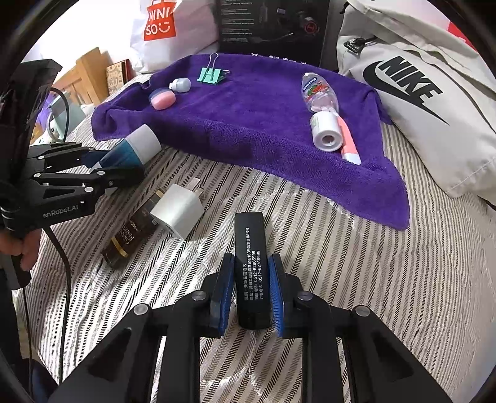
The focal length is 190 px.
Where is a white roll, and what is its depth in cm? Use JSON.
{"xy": [325, 132], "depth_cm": 14.7}
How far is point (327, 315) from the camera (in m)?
0.061
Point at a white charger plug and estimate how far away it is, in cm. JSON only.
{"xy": [178, 211], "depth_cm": 11.5}
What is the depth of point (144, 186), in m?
0.156
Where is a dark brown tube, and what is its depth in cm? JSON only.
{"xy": [130, 236], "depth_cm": 12.3}
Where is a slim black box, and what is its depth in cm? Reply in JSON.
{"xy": [248, 229], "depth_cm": 12.4}
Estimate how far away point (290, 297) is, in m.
0.075
